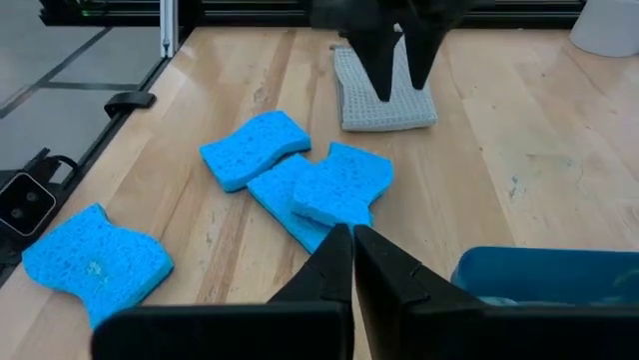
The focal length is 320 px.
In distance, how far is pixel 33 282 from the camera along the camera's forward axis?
0.851 feet

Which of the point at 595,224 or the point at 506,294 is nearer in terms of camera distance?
the point at 506,294

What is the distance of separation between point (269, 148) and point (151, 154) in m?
0.137

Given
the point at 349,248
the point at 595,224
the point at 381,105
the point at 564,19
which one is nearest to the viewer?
the point at 349,248

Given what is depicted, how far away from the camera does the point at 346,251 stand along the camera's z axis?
8.2 centimetres

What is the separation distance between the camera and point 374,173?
296mm

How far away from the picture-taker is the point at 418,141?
0.362m

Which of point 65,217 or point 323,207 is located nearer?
point 323,207

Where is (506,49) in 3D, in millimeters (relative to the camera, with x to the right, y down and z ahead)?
(288, -204, 498)

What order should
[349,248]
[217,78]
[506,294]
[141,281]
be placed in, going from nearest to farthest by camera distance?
[349,248] < [506,294] < [141,281] < [217,78]

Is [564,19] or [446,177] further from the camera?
[564,19]

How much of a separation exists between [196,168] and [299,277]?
303mm

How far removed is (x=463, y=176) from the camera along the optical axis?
32.5 cm

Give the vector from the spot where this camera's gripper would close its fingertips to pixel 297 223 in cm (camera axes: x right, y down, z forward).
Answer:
(-3.1, 1.8, 16.6)

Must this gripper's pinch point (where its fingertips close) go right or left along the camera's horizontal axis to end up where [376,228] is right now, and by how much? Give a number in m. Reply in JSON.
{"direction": "right", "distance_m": 0.039}

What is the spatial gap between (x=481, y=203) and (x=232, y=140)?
25.7 centimetres

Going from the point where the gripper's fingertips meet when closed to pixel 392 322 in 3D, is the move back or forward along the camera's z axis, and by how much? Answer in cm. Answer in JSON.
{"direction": "back", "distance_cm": 4.3}

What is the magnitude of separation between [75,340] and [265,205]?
168mm

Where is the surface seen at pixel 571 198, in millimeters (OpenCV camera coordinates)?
(238, 17, 304)

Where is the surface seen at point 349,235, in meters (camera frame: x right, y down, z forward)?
(0.008, 0.016, 0.094)

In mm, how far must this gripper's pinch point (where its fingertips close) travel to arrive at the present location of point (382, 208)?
199

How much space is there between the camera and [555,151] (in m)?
0.346

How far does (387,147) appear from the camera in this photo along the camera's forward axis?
1.172ft

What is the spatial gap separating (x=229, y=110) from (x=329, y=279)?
1.241 ft

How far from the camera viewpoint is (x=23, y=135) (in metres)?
1.577

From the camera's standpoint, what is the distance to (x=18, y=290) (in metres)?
0.256

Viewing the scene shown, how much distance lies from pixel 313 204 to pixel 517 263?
14.8 cm
